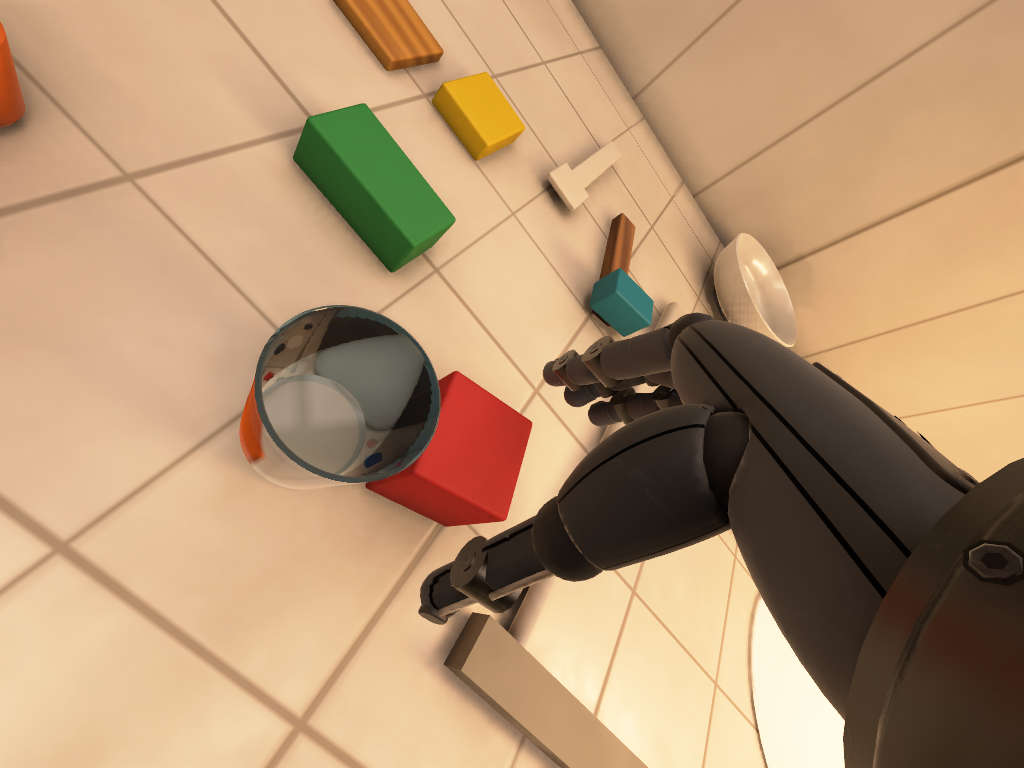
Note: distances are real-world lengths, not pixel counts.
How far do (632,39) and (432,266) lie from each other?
478mm

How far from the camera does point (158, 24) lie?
199 mm

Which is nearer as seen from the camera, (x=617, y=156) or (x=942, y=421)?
(x=617, y=156)

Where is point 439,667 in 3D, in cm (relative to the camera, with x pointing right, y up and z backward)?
(-3.3, -12.8, -19.3)

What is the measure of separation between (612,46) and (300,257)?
1.764ft

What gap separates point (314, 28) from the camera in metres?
0.257

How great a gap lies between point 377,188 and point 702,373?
0.189 meters

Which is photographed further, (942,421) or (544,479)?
(942,421)

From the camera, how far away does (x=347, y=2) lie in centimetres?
26.8

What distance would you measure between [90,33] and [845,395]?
0.297m

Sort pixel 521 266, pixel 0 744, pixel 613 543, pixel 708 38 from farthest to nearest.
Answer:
1. pixel 708 38
2. pixel 521 266
3. pixel 0 744
4. pixel 613 543

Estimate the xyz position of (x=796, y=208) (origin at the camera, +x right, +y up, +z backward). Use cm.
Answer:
(36.4, 22.5, -54.6)

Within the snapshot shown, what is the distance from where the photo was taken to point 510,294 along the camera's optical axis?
0.974 feet

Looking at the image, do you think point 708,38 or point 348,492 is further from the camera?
point 708,38

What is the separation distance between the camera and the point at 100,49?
0.180 metres

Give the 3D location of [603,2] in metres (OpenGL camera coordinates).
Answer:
(0.110, 0.459, -0.513)

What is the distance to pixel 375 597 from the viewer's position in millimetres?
185

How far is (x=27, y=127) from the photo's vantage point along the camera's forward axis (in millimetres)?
157

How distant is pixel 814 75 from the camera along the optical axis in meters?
0.466

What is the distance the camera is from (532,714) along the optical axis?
7.81 inches

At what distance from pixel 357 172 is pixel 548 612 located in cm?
24.1

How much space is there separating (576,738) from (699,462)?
0.691 feet

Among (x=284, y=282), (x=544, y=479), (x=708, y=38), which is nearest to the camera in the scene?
(x=284, y=282)
